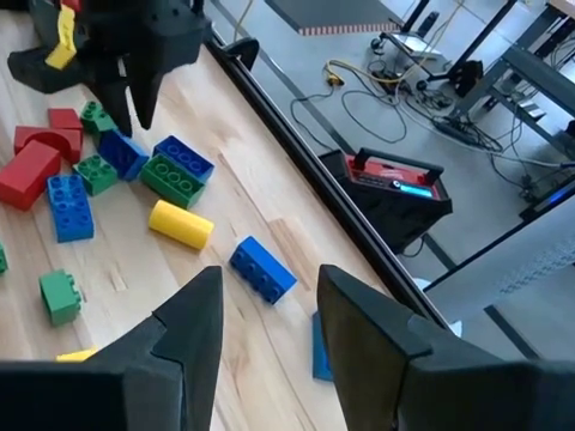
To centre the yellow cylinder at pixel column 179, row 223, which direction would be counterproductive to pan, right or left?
Right

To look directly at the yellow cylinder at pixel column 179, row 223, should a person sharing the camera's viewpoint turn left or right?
Left

